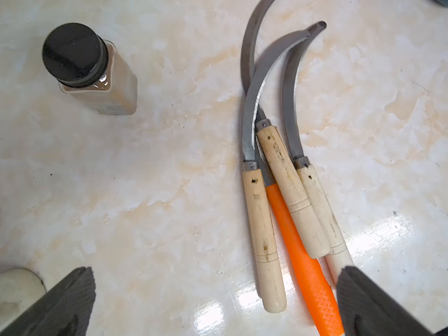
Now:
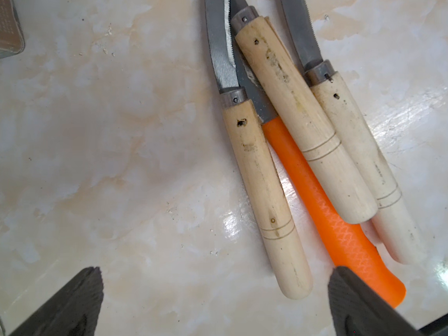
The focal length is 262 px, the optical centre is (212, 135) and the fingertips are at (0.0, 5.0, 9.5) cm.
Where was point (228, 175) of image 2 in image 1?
[238, 216]
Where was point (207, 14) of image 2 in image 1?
[243, 117]
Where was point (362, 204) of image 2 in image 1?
[320, 243]
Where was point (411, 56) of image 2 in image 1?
[355, 165]
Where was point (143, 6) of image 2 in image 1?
[207, 105]
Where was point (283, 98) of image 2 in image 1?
[280, 171]
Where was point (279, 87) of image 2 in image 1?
[278, 164]
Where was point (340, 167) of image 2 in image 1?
[309, 218]
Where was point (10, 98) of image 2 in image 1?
[115, 138]
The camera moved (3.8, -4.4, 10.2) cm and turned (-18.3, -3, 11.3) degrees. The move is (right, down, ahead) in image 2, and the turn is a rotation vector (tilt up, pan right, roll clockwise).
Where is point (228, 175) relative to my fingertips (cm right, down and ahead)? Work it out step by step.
Same point in image 1: (238, 216)
Lens distortion: small, but non-square pixels can throw off triangulation
Estimated depth ≈ 18.1 cm
Right of the camera ≈ 1.1 cm
Down from the camera ≈ 2.6 cm
Offset = (right, down, depth) - fingertips = (1.1, 2.6, 18.1) - (0.0, 5.0, 9.5) = (1.1, -2.4, 8.6) cm
Is that point where the fingertips would close? no
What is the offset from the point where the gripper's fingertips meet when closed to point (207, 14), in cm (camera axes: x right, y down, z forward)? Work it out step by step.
Same point in image 1: (243, 117)
Lens distortion: small
Corrected for the turn = (243, 117) rotated by (18.3, 3, -11.3) degrees = (247, 20)
Parallax in x = 247 - 207 = 40 px
Pixels from centre = 247 - 212 = 35 px
Depth = (focal length × move right - pixels from centre × move ahead) / parallax = (262 × 3.8 - 35 × 10.2) / 40 = (995.6 - 357) / 40 = 638.6 / 40 = 16.0 cm
Right of the camera ≈ -0.3 cm
Down from the camera ≈ -7.0 cm
Offset = (right, down, depth) - fingertips = (-0.3, -7.0, 16.0) - (0.0, 5.0, 9.5) = (-0.3, -12.0, 6.5) cm
Is that point where the fingertips would close? no
